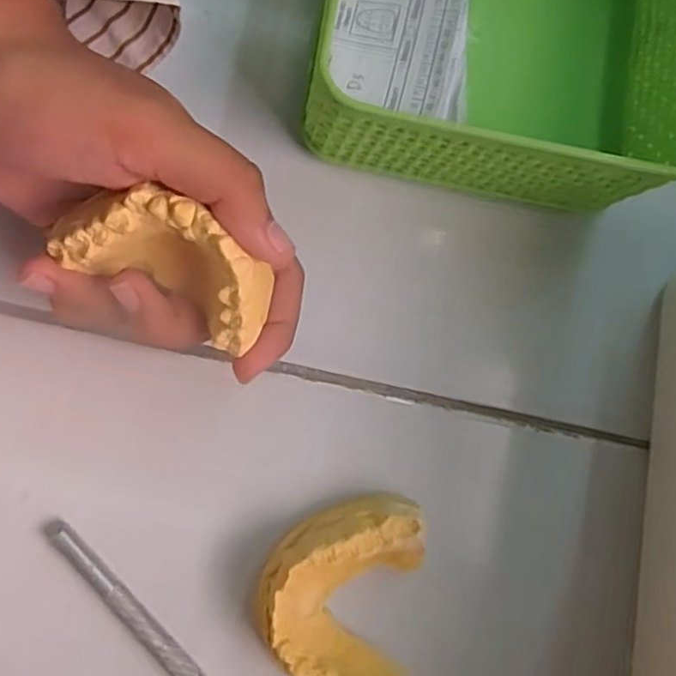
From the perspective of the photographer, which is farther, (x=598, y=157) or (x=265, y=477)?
(x=265, y=477)

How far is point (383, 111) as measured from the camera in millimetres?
196

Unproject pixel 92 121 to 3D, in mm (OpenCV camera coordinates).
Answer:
(-64, -56, 160)

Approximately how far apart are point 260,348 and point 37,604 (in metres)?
0.127

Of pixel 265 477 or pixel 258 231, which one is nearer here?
pixel 258 231

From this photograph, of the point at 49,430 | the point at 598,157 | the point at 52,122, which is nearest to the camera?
the point at 52,122

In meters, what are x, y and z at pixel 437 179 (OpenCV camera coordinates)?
(0.037, -0.062, 0.254)

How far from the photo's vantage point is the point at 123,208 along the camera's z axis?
17.8cm

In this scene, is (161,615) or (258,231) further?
(161,615)

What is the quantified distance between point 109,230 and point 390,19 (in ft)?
0.459

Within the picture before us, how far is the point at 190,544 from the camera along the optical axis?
0.821ft

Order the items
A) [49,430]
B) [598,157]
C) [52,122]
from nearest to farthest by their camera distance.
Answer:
[52,122]
[598,157]
[49,430]

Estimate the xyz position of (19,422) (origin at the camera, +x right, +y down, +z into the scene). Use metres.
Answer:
(-0.117, 0.029, 0.241)

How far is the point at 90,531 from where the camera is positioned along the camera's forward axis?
24.4 cm

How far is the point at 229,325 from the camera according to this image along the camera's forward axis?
0.638ft

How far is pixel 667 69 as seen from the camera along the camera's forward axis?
24.3 centimetres

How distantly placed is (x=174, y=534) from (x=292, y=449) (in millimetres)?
51

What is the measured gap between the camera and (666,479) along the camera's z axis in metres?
0.251

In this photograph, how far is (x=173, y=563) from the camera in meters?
0.248

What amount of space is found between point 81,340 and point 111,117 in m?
0.108

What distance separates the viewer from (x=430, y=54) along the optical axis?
0.242m

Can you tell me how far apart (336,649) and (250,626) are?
0.100ft
